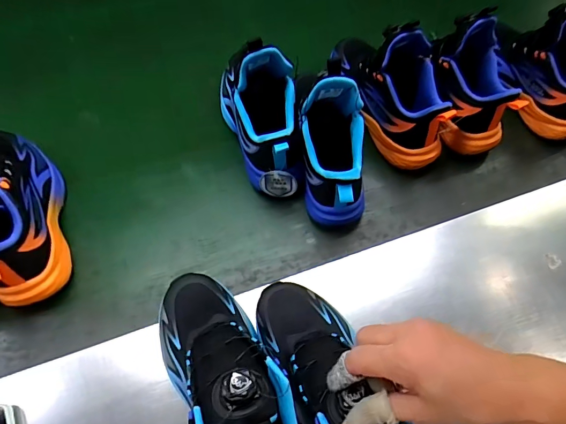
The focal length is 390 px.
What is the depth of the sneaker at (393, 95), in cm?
55.7
